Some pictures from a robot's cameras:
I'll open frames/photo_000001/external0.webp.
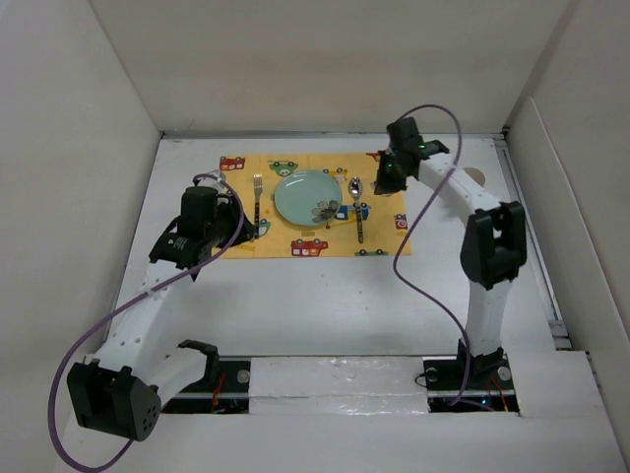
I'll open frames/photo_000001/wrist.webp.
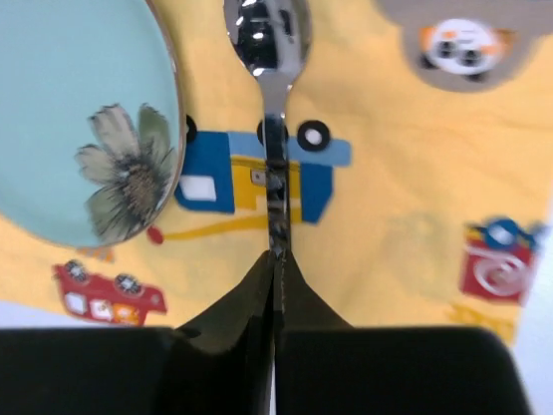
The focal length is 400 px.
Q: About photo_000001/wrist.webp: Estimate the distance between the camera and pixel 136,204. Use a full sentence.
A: The image puts pixel 136,204 at a depth of 25.1 centimetres.
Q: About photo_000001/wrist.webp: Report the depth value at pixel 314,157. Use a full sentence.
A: The depth of pixel 314,157 is 21.7 centimetres.
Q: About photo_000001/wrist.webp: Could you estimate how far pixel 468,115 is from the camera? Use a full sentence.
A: Seen from the camera, pixel 468,115 lies at a depth of 18.6 centimetres.
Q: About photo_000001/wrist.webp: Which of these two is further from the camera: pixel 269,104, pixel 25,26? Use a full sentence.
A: From the camera's viewpoint, the farther of pixel 269,104 and pixel 25,26 is pixel 25,26.
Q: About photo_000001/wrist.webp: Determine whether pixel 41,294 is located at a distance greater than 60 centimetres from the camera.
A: No.
